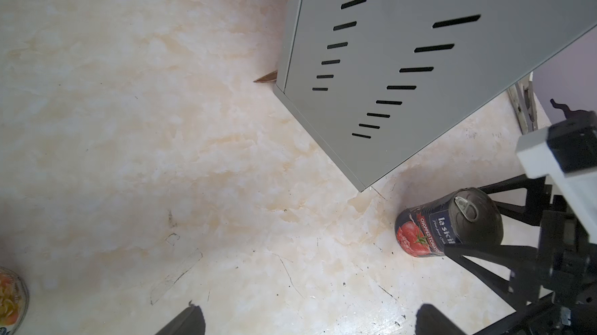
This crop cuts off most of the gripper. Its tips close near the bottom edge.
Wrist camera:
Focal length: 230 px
The distance from the camera to the dark-labelled can near (459, 218) is 258 millimetres.
To grasp the dark-labelled can near (459, 218), the jaws have to slide right.
